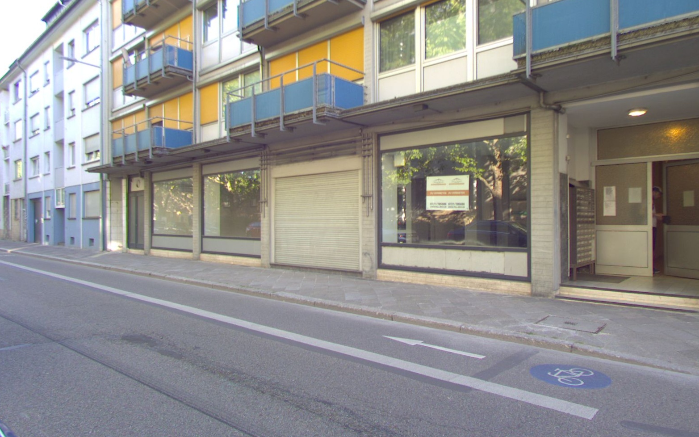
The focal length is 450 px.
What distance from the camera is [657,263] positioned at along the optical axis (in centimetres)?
883

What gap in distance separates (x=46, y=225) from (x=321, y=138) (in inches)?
990

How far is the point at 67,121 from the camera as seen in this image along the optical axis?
25.3m

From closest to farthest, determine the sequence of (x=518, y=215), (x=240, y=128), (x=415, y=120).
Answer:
(x=415, y=120), (x=240, y=128), (x=518, y=215)

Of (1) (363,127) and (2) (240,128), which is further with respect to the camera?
(2) (240,128)

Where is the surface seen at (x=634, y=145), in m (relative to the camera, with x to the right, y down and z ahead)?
(5.82, -1.44, 9.03)

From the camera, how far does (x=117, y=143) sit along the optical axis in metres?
17.1

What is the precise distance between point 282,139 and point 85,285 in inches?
242

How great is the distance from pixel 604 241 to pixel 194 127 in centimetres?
1313

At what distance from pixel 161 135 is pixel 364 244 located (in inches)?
342

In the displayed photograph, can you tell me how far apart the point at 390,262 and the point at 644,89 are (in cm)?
577

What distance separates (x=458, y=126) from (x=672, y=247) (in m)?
4.99

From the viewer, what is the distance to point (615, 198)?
30.3 ft

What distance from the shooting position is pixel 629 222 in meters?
9.08

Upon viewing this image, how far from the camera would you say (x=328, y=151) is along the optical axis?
11.5 m

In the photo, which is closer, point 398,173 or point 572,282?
point 572,282

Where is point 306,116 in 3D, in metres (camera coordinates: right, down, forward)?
(-0.97, -2.22, 9.96)

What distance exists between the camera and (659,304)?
691 cm

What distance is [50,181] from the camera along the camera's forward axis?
90.7 feet

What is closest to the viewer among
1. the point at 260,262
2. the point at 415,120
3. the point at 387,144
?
the point at 415,120

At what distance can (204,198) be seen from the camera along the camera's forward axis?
15.9m

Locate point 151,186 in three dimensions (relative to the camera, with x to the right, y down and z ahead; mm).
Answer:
(-8177, -1267, 18491)

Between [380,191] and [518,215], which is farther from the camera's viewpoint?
[518,215]
